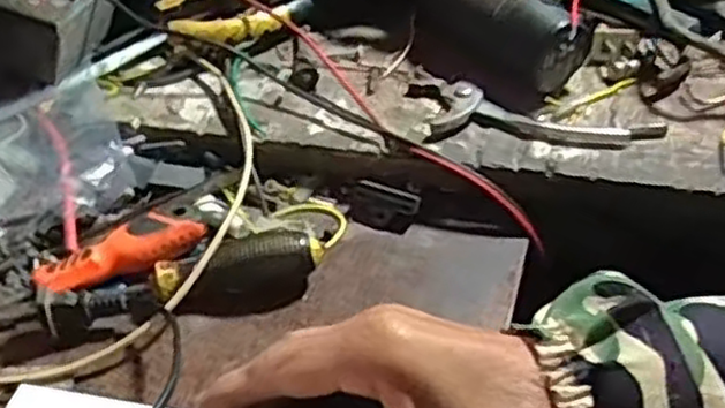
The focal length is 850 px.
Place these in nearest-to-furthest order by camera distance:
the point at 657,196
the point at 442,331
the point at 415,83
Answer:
the point at 442,331
the point at 657,196
the point at 415,83

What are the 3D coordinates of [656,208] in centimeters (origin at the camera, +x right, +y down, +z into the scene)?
(16.2, 0.2, 47.1)

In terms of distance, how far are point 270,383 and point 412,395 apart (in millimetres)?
57

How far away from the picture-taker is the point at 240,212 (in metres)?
0.489

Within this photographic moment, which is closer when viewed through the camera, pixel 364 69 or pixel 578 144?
pixel 578 144

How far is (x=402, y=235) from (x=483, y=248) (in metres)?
0.046

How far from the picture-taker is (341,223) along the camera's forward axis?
1.617 ft

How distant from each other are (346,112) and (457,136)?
0.230 feet

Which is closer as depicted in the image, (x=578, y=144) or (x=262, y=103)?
(x=578, y=144)

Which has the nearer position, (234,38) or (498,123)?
(498,123)

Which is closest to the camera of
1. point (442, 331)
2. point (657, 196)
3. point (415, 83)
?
point (442, 331)

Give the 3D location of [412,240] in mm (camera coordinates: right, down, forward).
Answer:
(28, 21, 481)

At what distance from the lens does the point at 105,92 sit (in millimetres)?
539

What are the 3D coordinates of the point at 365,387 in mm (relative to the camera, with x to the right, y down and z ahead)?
(1, 70, 324)

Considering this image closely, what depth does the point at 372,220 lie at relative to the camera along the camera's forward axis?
1.603 feet

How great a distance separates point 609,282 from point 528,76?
19.1 cm

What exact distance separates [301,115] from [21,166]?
0.552ft

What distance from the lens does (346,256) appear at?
1.548ft

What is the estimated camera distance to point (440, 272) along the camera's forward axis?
1.526 feet

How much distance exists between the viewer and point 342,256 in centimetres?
47.2

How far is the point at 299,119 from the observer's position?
51.5 centimetres

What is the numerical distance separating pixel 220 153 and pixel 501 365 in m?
0.249

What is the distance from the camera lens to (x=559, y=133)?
1.608 ft
